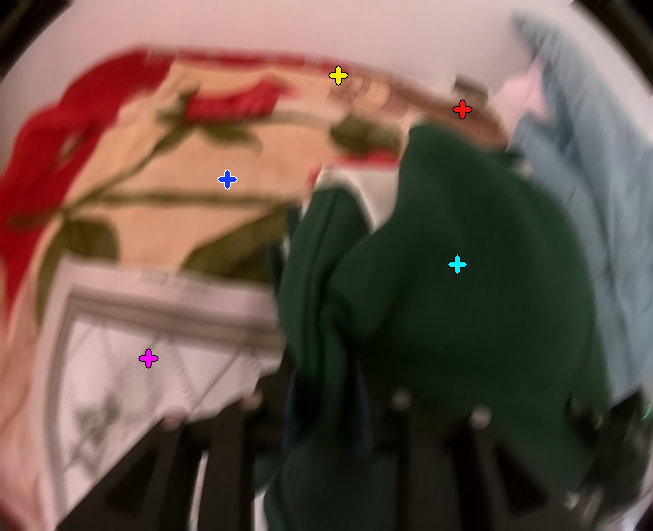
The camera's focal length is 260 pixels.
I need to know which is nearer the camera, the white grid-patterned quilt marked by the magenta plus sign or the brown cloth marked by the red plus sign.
white grid-patterned quilt
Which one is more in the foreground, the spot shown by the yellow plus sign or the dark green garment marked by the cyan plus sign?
dark green garment marked by the cyan plus sign
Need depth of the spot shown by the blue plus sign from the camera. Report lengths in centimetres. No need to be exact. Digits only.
25
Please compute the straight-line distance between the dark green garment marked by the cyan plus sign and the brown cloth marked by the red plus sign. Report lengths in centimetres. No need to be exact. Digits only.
47
